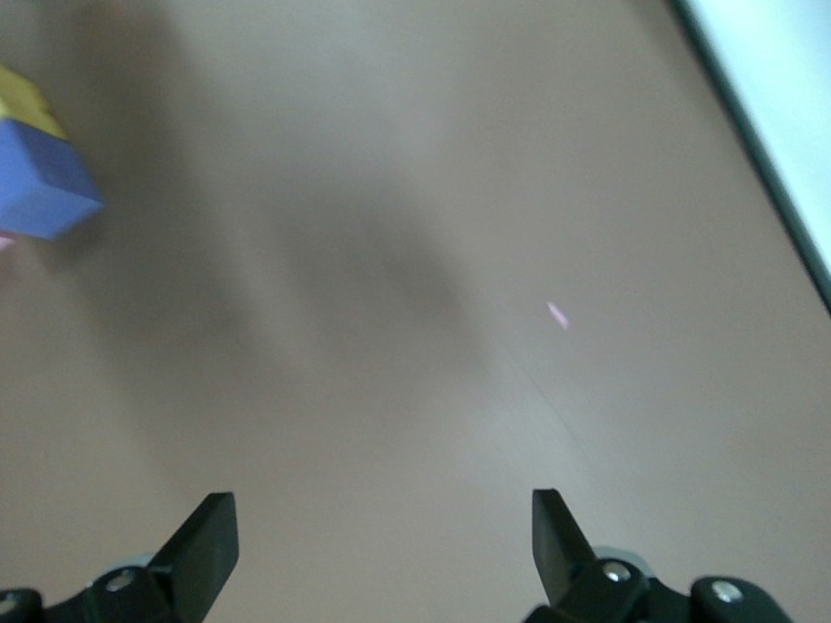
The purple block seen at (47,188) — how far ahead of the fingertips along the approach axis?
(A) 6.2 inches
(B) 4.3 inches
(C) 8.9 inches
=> (C)
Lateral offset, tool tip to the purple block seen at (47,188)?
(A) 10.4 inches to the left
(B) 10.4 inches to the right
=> (A)
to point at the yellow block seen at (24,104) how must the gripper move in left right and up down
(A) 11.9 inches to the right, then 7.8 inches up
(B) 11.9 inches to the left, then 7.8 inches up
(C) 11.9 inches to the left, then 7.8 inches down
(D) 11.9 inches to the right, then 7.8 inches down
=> (B)
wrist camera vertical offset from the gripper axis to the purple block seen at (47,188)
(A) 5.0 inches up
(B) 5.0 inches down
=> (A)
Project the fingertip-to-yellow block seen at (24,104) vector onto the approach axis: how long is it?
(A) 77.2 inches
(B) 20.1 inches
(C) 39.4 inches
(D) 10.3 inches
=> (D)
